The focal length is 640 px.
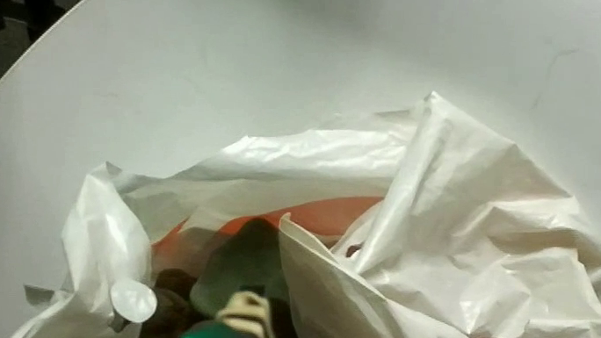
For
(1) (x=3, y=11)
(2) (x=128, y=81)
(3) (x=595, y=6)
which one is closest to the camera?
(3) (x=595, y=6)

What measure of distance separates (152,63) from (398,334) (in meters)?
0.232

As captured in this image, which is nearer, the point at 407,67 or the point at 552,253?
the point at 552,253

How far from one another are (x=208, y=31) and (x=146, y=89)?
0.175ft

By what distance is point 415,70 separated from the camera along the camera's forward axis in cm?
37.7

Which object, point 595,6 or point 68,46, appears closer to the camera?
point 595,6

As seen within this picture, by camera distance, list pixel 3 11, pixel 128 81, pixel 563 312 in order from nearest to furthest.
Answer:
pixel 563 312 < pixel 128 81 < pixel 3 11

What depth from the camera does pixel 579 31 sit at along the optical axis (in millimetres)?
358

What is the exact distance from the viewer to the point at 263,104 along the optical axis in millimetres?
396

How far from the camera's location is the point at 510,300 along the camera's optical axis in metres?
0.309

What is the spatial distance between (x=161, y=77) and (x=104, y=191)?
120 mm

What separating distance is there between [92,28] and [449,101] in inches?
8.70

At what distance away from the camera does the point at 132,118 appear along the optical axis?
41.1 centimetres

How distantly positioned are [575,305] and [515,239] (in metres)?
0.046

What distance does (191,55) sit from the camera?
1.312ft

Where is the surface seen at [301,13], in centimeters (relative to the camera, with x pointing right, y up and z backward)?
(0.1, 9.1, -38.6)

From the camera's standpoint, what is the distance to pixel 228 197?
0.339 metres

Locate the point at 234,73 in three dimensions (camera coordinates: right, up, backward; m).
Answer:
(-0.040, 0.057, -0.396)

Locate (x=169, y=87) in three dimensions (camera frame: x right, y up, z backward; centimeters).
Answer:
(-8.1, 5.0, -40.4)

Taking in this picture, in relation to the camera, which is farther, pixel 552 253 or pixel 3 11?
pixel 3 11

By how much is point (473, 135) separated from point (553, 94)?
6.8cm

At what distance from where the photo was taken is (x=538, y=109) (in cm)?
36.6

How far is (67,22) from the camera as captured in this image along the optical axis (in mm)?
410
